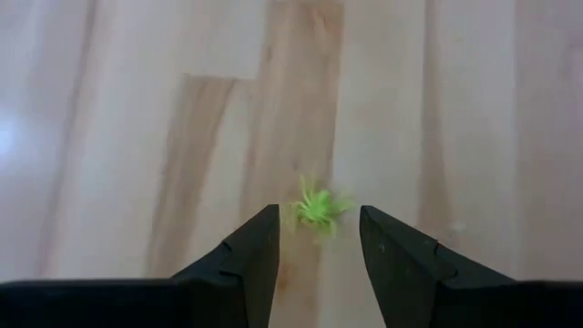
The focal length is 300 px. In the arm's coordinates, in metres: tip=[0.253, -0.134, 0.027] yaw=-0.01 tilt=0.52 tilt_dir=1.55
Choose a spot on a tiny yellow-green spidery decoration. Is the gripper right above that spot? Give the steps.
Tiny yellow-green spidery decoration: pixel (319, 210)
Going straight down, the gripper lands at: (314, 218)
Error right in the image ≈ 0.003 m
Error up in the image ≈ 0.004 m
Image right, in the arm's axes = (cos(yaw), sin(yaw)) = (cos(-0.01), sin(-0.01)) = (1.000, -0.010)
Image up, in the arm's axes = (-sin(yaw), cos(yaw)) = (0.010, 1.000)
Move = error right × image right + error up × image up = 0.003 × (1.000, -0.010) + 0.004 × (0.010, 1.000) = (0.003, 0.004) m
Target = tip + move = (0.253, -0.134) + (0.003, 0.004) = (0.256, -0.130) m
Distance to move = √(0.003² + 0.004²) = 0.005 m
Lined up (within 0.02 m)? 0.005 < 0.02, so yes
